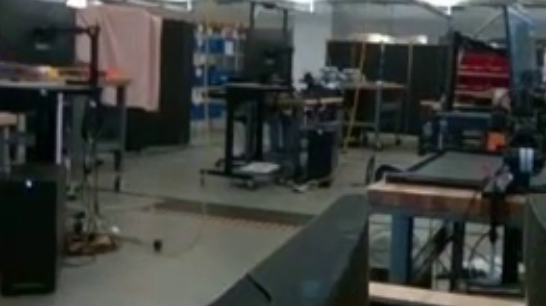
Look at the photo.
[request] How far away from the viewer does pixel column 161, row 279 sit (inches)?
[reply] Pixel column 161, row 279 sits about 151.4 in away.
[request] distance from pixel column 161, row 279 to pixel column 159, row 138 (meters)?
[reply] It comes to 2.628 m.
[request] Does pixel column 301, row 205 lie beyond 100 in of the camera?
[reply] yes
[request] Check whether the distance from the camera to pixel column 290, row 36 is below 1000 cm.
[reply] yes
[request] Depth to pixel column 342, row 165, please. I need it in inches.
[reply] It's about 242.8 in away.
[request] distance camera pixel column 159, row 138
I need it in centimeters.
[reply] Roughly 631.1 cm.
